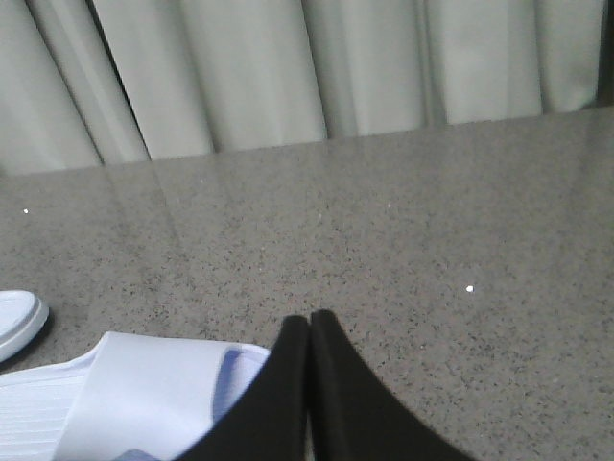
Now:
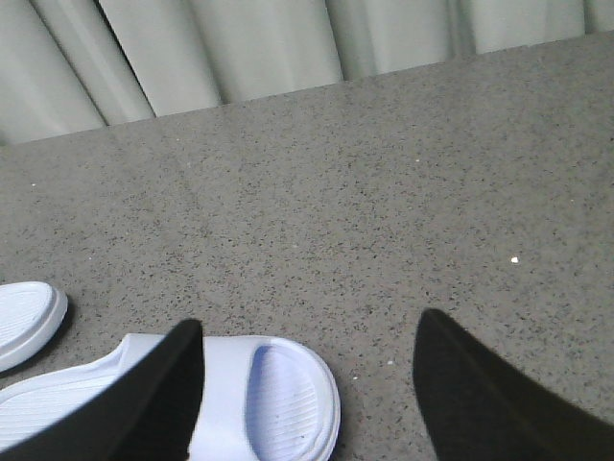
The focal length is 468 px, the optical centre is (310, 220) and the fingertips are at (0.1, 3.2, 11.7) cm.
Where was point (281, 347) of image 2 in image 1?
[252, 352]
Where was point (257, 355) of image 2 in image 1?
[227, 359]
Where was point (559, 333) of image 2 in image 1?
[506, 351]
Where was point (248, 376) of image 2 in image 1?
[218, 374]
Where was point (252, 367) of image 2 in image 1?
[222, 368]
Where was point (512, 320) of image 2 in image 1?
[465, 339]
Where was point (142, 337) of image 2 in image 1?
[120, 336]
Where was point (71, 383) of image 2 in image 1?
[45, 381]
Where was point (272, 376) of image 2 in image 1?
[241, 378]
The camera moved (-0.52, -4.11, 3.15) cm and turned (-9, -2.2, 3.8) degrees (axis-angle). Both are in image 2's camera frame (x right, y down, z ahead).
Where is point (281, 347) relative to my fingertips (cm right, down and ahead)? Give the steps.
Match in image 1: (252, 352)
Lens distortion: small
Corrected for the turn = (252, 352) rotated by (9, 2.2, -3.8) degrees = (278, 278)
Disparity in y = 278 - 347 = -69 px
Pixels from centre = 278 - 220 = 58 px
Depth = (focal length * move down - pixels from centre * move ahead) / disparity = (468 * (-4.11) - 58 * 3.15) / (-69) = (-1923.48 - 182.7) / (-69) = -2106.18 / (-69) = 30.5 cm
Right of the camera = (x - centre x) * depth / focal length = (281 - 310) * 30.5 / 468 = -1.9 cm
Down from the camera = (y - centre y) * depth / focal length = (347 - 220) * 30.5 / 468 = 8.3 cm
Offset = (right, down, depth) - fingertips = (-1.9, 8.3, 30.5) - (0.1, 3.2, 11.7) = (-2.0, 5.1, 18.8) cm
Between the fingers? no
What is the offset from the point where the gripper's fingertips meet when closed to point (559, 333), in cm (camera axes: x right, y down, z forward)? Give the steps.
Match in image 1: (506, 351)
Lens distortion: small
Corrected for the turn = (506, 351) rotated by (9, 2.2, -3.8) degrees = (527, 263)
Disparity in y = 263 - 333 = -70 px
Pixels from centre = 263 - 220 = 43 px
Depth = (focal length * move down - pixels from centre * move ahead) / disparity = (468 * (-4.11) - 43 * 3.15) / (-70) = (-1923.48 - 135.45) / (-70) = -2058.93 / (-70) = 29.4 cm
Right of the camera ≈ 15.5 cm
Down from the camera ≈ 7.0 cm
Offset = (right, down, depth) - fingertips = (15.5, 7.0, 29.4) - (0.1, 3.2, 11.7) = (15.4, 3.8, 17.7) cm
Between the fingers? no
